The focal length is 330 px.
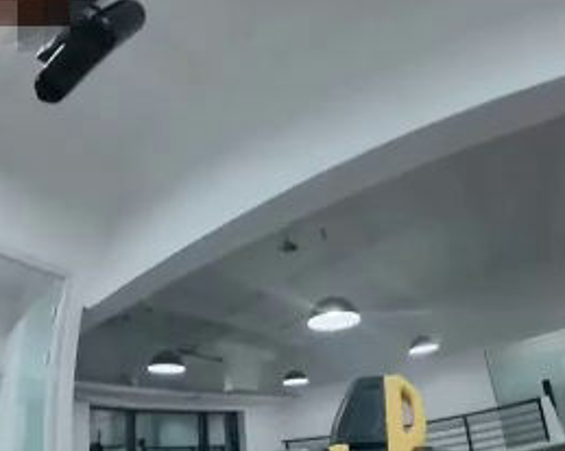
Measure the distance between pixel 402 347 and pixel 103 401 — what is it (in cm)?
576.0

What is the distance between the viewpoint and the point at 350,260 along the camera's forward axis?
180.31 inches

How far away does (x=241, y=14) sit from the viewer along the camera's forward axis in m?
2.325

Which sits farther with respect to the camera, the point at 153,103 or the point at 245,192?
the point at 153,103

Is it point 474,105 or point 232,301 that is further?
point 232,301

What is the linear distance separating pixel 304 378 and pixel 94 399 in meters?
4.073

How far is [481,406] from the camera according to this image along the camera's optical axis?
16.742 feet

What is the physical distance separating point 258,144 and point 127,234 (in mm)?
1316

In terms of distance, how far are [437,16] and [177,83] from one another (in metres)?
2.060

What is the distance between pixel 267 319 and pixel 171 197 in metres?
4.453

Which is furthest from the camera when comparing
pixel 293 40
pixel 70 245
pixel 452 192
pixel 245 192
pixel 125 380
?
pixel 125 380

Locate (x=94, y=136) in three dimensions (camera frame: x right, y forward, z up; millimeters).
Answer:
(-1787, 3120, 875)

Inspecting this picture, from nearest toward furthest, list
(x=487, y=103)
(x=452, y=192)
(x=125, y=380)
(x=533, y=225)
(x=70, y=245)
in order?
(x=487, y=103) → (x=70, y=245) → (x=452, y=192) → (x=533, y=225) → (x=125, y=380)

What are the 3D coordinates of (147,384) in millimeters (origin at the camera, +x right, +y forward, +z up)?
(-2318, 5020, -2480)

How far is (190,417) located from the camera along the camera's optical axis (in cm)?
677.8

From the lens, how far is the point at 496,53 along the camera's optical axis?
3.713ft

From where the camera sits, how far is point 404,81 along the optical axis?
136.5 cm

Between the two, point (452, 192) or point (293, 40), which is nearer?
point (293, 40)

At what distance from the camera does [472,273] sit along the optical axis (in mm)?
4922

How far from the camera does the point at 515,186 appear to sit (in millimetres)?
3360

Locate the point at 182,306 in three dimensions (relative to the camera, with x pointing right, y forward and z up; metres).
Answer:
(-1.738, 5.587, -1.318)

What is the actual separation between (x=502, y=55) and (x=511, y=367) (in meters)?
6.691

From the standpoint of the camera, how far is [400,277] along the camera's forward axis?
197.59 inches
